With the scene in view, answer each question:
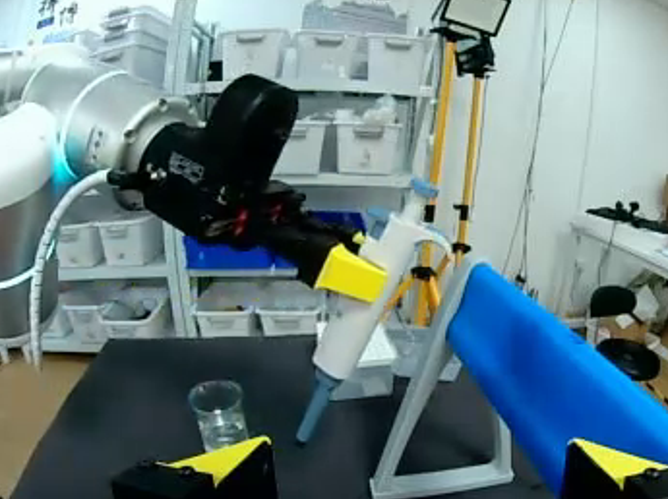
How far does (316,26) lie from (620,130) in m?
2.166

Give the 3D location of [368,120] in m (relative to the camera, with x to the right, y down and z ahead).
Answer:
(0.123, -0.520, 1.593)

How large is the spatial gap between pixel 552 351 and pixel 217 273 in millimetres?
1768

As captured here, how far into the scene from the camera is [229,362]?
0.667 metres

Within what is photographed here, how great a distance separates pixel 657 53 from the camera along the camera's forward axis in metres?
2.144

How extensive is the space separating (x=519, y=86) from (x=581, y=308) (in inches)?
65.88

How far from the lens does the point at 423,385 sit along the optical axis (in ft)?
1.118

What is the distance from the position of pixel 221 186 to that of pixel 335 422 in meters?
0.381

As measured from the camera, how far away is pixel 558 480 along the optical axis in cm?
15.0

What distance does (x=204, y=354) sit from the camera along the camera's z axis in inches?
27.16

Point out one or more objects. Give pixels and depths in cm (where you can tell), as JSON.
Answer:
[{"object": "pipette", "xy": [366, 302], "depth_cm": 25.6}, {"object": "glass beaker", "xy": [221, 409]}]

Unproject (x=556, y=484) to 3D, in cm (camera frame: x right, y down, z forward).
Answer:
(10.3, 11.3, 15.0)

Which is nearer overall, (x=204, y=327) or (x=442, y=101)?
(x=442, y=101)

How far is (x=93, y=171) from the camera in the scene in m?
0.271

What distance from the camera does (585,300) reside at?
2574 mm

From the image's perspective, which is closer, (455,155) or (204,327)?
(204,327)

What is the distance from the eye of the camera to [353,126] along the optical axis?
1.678 m

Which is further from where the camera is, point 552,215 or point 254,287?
point 552,215
